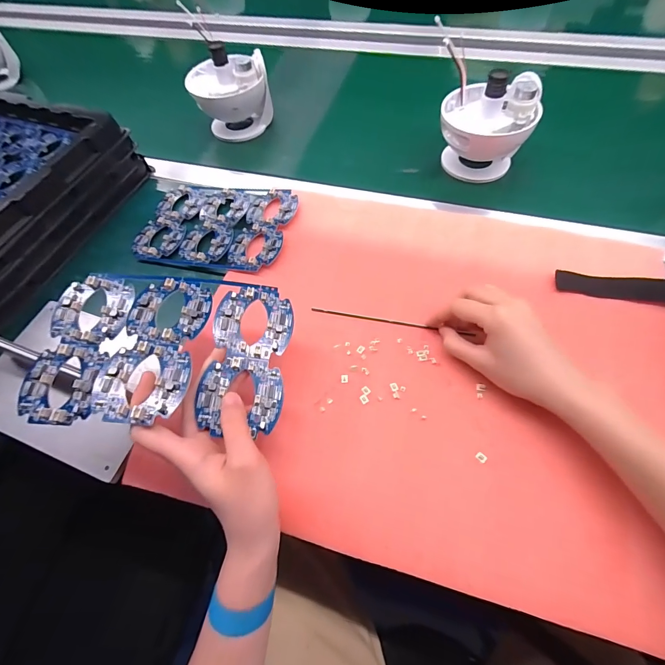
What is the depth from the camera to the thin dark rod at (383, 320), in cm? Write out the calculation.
Opposite edges: (311, 309), (476, 335)
True span across the line of sight ≈ 17.5 cm
Apparent span = √((476 - 311)² + (335 - 309)²) = 167 px
Focal length ≈ 350 px
Distance = focal length · true span / apparent span = 350 · 17.5 / 167 = 36.7 cm
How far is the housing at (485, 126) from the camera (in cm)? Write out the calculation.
Opposite edges: (492, 70), (492, 182)
True span across the line of sight ≈ 15.0 cm
Apparent span = 182 - 70 = 112 px
Distance = focal length · true span / apparent span = 350 · 15.0 / 112 = 46.9 cm
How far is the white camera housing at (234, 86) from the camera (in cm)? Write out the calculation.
Opposite edges: (222, 42), (222, 140)
True span across the line of sight ≈ 15.2 cm
Apparent span = 140 - 42 = 98 px
Distance = focal length · true span / apparent span = 350 · 15.2 / 98 = 54.3 cm
